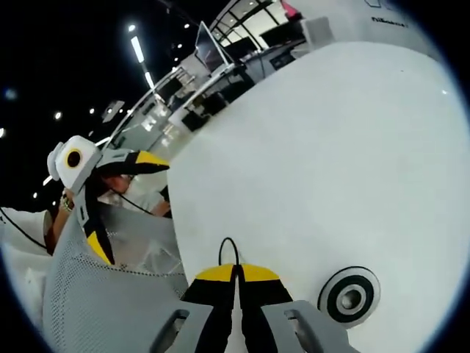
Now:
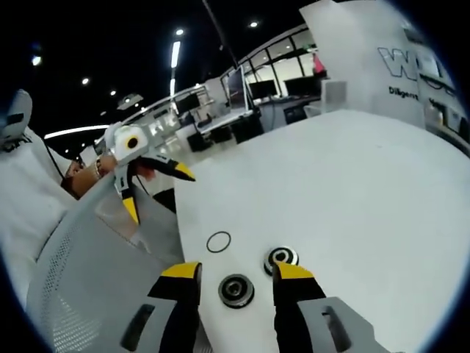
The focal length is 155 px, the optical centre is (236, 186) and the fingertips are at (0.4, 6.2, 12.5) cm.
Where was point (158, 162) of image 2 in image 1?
[114, 164]
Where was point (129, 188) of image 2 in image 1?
[90, 218]
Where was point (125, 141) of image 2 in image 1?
[65, 161]
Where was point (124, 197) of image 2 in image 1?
[87, 233]
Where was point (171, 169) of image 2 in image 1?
[133, 165]
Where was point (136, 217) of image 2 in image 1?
[105, 254]
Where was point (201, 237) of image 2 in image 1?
[205, 247]
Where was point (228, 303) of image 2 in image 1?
out of view
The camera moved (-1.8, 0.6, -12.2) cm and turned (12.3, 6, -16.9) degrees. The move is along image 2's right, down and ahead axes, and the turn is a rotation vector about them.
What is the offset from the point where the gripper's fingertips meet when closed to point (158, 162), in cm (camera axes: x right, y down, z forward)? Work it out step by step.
Match in image 1: (114, 164)
Lens distortion: too large to triangulate
Estimated depth ≈ 28.4 cm
Right of the camera ≈ -16.0 cm
Down from the camera ≈ -5.0 cm
Offset = (right, down, depth) − fingertips = (-16.0, -5.0, 28.4) − (0.4, 6.2, 12.5) = (-16.4, -11.2, 15.9) cm
Between the fingers? no
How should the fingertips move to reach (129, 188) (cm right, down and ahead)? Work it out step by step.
Match in image 1: (90, 218)
Lens distortion: too large to triangulate
Estimated depth ≈ 23.2 cm
Right of the camera ≈ -19.3 cm
Down from the camera ≈ 0.3 cm
Offset = (right, down, depth) − fingertips = (-19.3, 0.3, 23.2) − (0.4, 6.2, 12.5) = (-19.7, -5.9, 10.7) cm
Between the fingers? no
